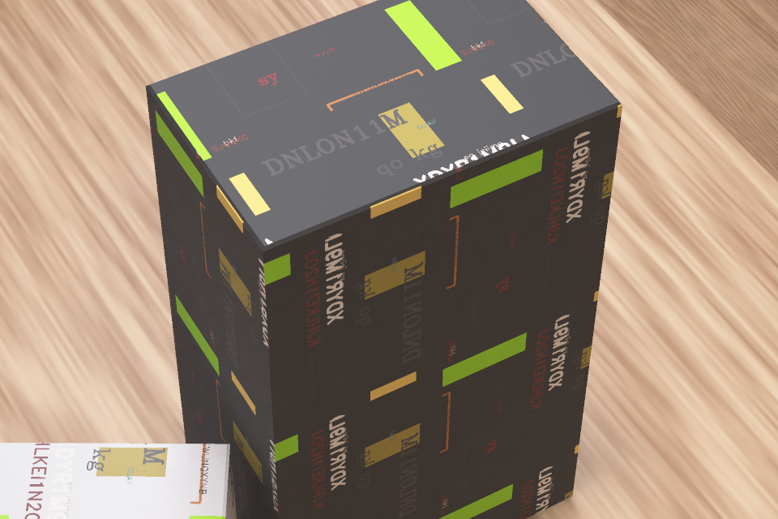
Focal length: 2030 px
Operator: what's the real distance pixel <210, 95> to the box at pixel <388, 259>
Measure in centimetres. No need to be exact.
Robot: Straight line: 6 cm.
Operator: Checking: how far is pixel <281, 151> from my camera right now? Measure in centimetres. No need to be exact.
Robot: Somewhere near 48 cm.
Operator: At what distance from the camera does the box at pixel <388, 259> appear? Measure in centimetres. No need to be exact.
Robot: About 49 cm from the camera.
